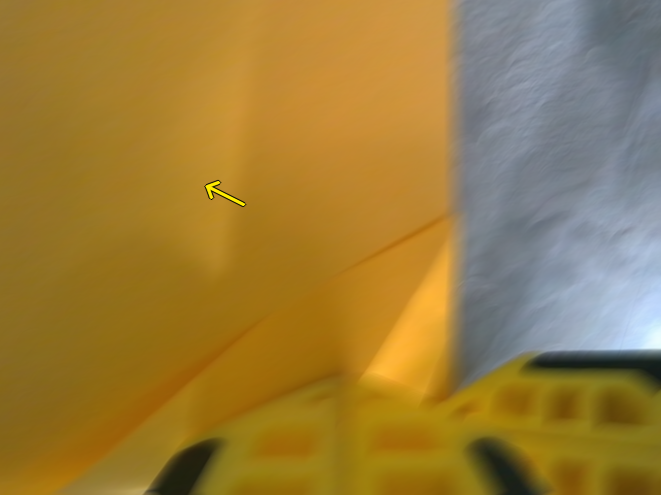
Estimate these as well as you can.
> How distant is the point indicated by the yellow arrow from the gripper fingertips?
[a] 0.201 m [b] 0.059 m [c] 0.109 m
b
